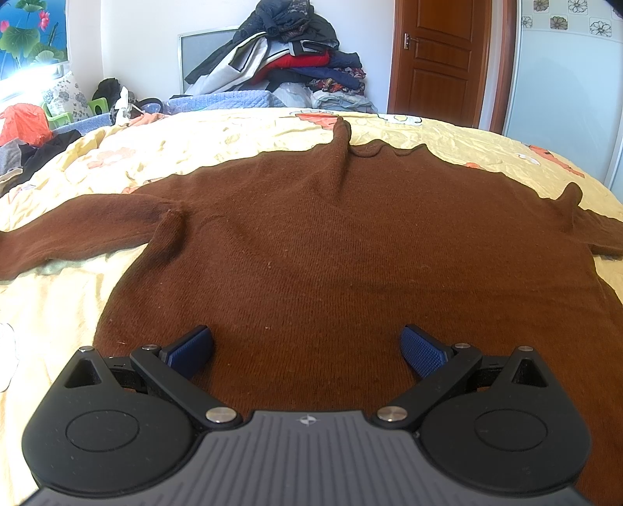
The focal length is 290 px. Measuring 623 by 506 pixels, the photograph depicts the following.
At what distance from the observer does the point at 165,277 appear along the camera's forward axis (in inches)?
6.75

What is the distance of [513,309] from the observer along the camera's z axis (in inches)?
6.01

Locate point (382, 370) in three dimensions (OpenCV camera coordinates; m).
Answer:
(0.035, 0.052, 0.128)

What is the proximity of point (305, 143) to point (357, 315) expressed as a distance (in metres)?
0.31

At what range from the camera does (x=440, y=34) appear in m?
1.70

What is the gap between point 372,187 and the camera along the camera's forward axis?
0.909ft

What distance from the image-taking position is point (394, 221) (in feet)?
0.75

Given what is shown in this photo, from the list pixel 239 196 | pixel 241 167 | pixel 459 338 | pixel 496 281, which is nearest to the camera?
pixel 459 338

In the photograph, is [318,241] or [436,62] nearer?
[318,241]

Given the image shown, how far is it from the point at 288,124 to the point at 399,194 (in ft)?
0.98

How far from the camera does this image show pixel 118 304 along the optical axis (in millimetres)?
146

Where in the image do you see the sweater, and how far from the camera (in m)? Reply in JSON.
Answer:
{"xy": [331, 249], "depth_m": 0.195}

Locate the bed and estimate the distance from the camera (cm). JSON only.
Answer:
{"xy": [195, 144], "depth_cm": 39.3}

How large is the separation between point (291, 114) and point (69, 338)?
1.883ft

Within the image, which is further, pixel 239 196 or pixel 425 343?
pixel 239 196

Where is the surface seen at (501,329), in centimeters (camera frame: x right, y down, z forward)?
(11.5, 4.1, 14.2)

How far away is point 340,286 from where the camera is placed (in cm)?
17.0

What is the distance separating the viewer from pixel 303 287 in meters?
0.17

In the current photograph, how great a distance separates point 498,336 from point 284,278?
133 millimetres
